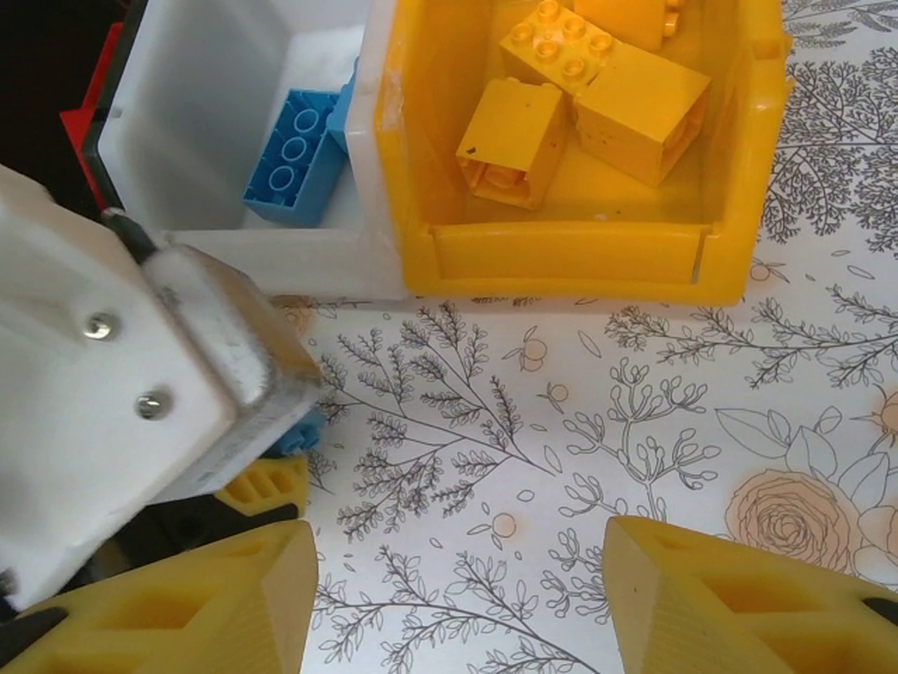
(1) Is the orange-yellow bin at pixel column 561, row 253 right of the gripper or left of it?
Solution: It's right for the orange-yellow bin at pixel column 561, row 253.
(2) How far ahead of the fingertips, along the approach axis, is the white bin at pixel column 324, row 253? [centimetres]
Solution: 14.2 centimetres from the fingertips.
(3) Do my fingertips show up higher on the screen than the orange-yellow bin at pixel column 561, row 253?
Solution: No.
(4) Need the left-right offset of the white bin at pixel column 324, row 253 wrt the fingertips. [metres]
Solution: 0.051 metres to the left or so.
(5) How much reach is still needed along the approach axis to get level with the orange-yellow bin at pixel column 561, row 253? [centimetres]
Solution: About 11.4 centimetres along the axis.
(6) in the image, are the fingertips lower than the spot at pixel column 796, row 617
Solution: No.
